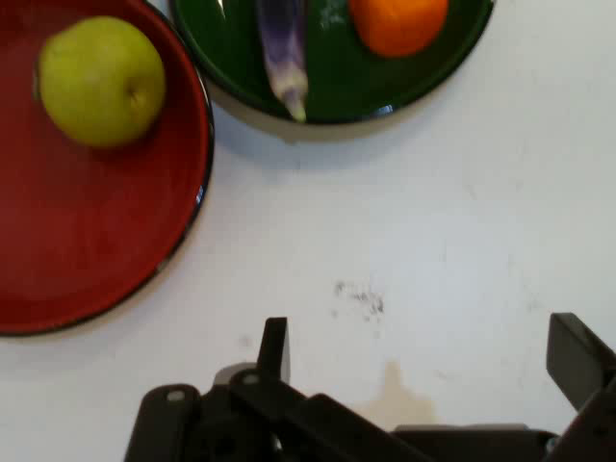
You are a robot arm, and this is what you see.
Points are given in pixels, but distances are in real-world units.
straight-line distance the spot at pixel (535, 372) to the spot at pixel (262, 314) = 17.8 centimeters
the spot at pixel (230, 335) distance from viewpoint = 38.5 centimeters
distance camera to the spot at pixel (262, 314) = 38.6 centimeters
